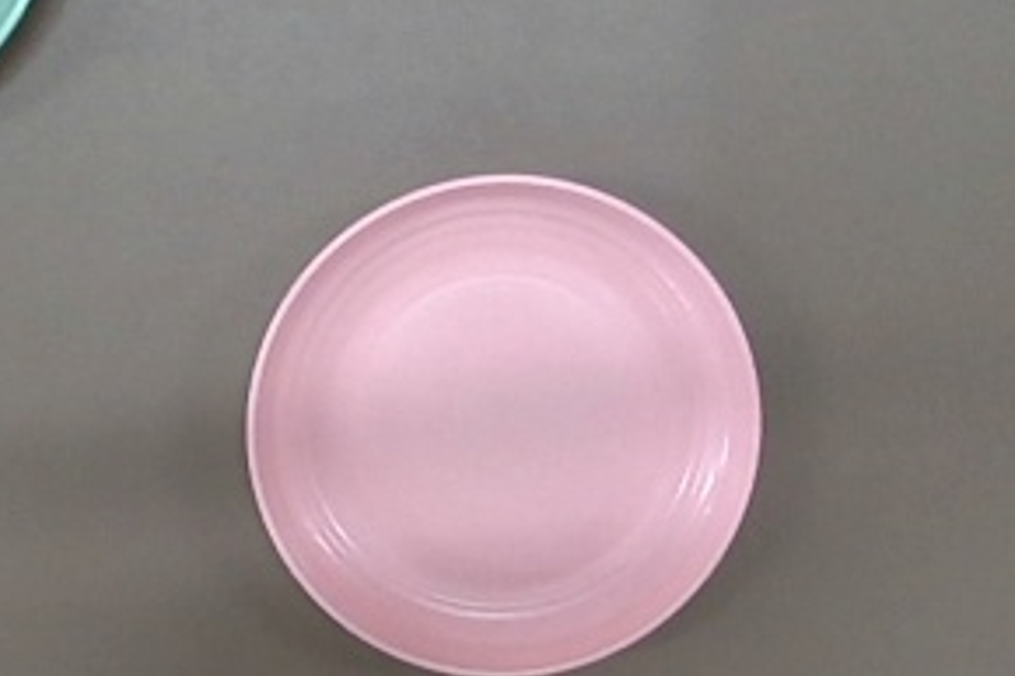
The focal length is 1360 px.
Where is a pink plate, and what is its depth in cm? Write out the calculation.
Position in the image: (509, 390)
Opposite edges: (250, 427), (757, 427)
Apparent span = 757 - 250 = 507 px
Real span ~ 19.6 cm
Distance from the camera = focal length * real span / apparent span = 1360 * 19.6 / 507 = 52.6 cm
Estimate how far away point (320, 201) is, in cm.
53.2
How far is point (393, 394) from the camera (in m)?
0.541
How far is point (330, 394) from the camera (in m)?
0.537
